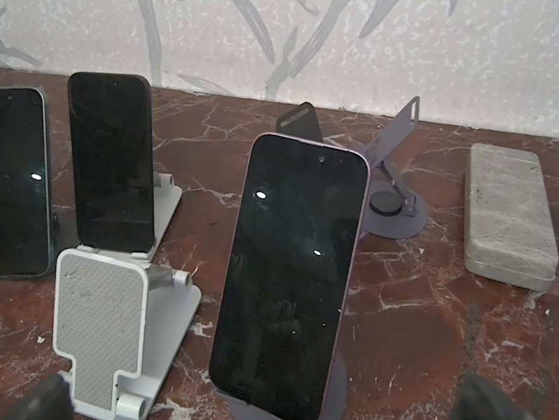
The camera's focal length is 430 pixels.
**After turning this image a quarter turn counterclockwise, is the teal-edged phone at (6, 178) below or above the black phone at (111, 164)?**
Below

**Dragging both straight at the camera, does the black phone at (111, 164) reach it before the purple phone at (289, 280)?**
No

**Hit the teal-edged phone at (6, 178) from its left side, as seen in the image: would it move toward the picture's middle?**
Yes

